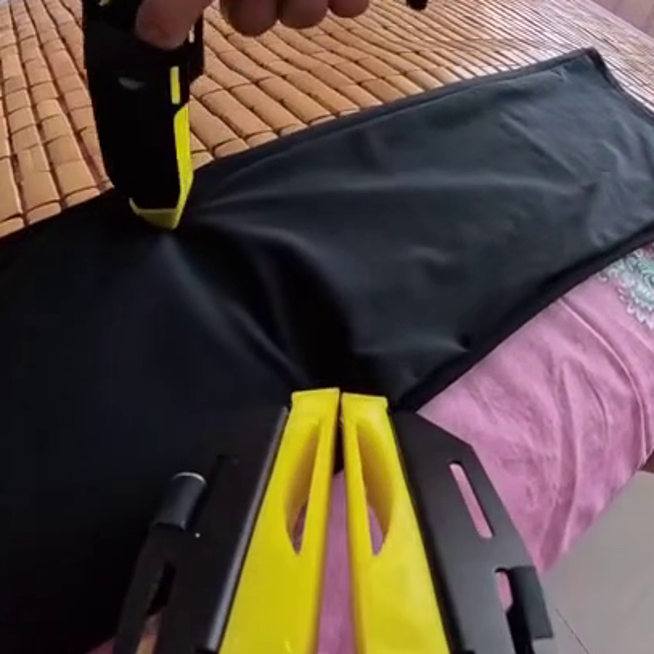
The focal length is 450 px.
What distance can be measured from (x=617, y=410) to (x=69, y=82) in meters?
0.51

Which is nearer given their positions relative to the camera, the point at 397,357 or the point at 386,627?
the point at 386,627

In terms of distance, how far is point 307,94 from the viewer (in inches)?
14.24

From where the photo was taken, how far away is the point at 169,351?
19.4 centimetres

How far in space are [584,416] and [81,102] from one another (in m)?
0.44

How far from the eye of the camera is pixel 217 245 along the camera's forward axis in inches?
9.34

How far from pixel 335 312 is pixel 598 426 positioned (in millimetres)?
154

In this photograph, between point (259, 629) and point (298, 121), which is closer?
point (259, 629)

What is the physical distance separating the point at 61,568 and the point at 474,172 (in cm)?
33.2

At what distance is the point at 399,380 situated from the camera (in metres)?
0.20

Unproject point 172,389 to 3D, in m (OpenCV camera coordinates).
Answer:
(-0.065, 0.025, 0.184)

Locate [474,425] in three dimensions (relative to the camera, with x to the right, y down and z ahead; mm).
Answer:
(68, 44, 199)

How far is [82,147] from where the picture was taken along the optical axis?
29.7cm

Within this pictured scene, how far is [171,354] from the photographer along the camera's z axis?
194 mm

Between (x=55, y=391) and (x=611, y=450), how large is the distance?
28.4 centimetres

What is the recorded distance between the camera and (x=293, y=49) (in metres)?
0.42

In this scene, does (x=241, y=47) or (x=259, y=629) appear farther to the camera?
(x=241, y=47)

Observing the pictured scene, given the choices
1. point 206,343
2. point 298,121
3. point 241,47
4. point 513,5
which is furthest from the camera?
point 513,5

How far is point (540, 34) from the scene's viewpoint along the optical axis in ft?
1.91

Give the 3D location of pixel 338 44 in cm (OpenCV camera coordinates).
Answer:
(0.8, -30.2, 43.8)

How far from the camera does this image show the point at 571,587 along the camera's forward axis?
25.84 inches

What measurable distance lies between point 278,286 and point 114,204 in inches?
4.60

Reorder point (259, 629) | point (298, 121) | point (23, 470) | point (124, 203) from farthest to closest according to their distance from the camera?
point (298, 121)
point (124, 203)
point (23, 470)
point (259, 629)
